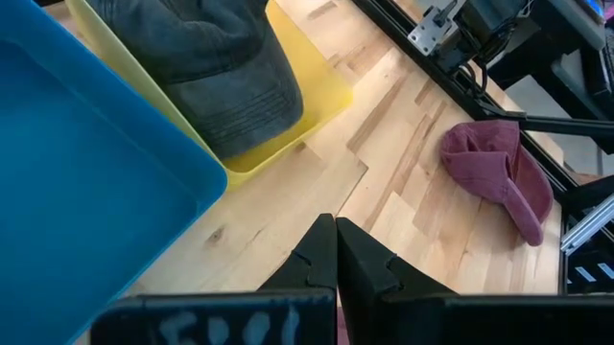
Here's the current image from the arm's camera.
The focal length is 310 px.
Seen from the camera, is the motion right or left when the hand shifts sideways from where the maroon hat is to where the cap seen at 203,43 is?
left
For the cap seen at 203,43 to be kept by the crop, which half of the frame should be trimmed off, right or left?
right
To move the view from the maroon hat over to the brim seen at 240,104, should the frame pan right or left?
left
